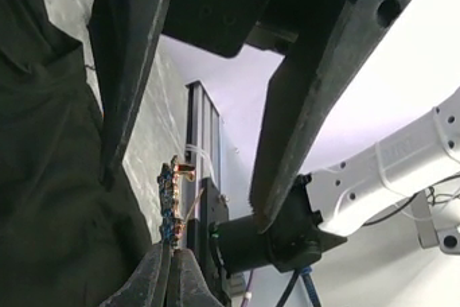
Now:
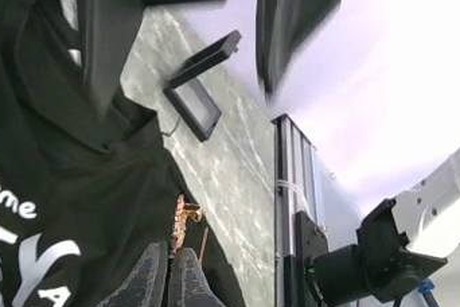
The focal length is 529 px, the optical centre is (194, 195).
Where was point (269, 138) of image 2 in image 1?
[183, 100]
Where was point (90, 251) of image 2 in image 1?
[7, 171]
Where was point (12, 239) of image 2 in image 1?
out of view
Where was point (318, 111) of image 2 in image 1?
[231, 83]
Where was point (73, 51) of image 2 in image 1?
out of view
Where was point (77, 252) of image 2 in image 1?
out of view
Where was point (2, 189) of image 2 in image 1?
out of view
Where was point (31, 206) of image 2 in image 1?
out of view
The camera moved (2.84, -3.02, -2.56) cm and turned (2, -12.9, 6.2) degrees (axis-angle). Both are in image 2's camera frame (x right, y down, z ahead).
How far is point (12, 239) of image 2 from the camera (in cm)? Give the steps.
Same point in image 1: out of view, so can't triangulate
Estimated depth ≈ 30.6 cm
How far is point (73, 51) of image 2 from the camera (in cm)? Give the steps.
Same point in image 1: out of view, so can't triangulate
Estimated depth ≈ 43.0 cm
